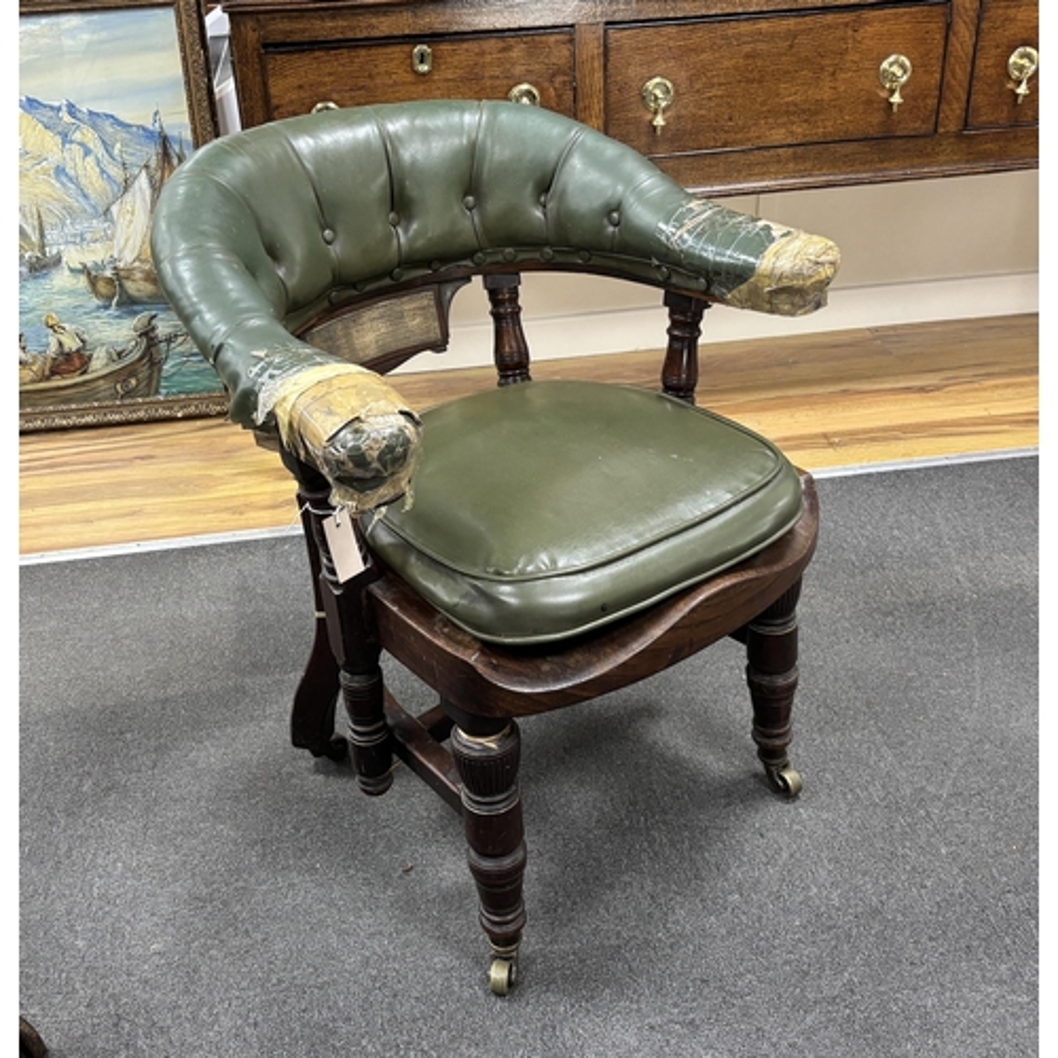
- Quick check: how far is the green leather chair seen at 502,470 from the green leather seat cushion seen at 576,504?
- 10 cm
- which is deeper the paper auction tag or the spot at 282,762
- the spot at 282,762
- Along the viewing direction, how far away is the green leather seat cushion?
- 157 cm
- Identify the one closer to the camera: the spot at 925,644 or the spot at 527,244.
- the spot at 527,244
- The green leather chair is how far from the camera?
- 163 cm
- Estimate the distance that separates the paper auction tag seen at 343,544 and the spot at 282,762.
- 53 cm
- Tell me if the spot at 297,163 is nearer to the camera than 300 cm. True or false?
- true
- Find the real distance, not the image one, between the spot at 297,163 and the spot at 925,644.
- 100 cm
